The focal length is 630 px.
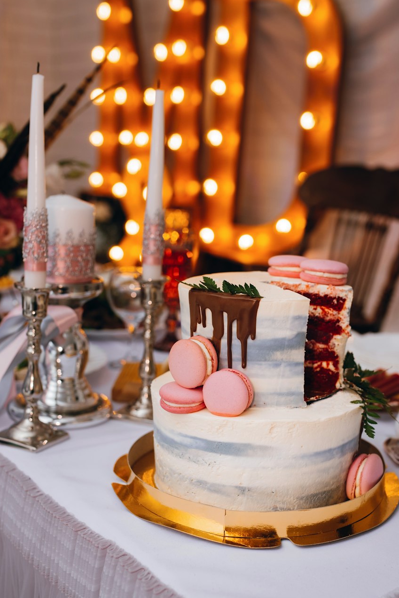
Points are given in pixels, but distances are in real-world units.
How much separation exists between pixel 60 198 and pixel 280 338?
0.52m

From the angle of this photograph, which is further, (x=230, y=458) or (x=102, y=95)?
(x=102, y=95)

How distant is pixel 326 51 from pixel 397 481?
7.51ft

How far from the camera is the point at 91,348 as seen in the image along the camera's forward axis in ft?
4.54

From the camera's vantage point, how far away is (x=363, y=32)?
9.34ft

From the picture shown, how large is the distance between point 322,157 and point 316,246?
462mm

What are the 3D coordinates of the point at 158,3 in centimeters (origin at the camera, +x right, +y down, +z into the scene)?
(-25, -178, 375)

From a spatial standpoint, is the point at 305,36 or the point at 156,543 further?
the point at 305,36

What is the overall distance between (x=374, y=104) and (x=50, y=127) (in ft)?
6.78

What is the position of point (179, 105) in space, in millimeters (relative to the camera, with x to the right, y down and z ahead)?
(-104, -1019, 3299)

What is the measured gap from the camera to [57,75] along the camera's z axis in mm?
4548

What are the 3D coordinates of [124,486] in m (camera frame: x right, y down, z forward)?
(-0.10, 0.24, 0.81)

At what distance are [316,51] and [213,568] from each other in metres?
2.53

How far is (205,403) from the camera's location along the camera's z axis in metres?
0.74

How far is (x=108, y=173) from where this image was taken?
3700 millimetres

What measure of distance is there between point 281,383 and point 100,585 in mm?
306

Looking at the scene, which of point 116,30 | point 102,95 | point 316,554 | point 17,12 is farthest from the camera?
point 17,12

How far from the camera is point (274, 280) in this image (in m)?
0.85

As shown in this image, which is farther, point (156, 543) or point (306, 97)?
point (306, 97)

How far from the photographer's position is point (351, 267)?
259 cm

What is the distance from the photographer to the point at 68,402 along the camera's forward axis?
3.54 ft

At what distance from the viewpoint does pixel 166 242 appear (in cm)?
135

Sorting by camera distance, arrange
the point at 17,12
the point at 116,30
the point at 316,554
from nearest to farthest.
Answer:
the point at 316,554 → the point at 116,30 → the point at 17,12
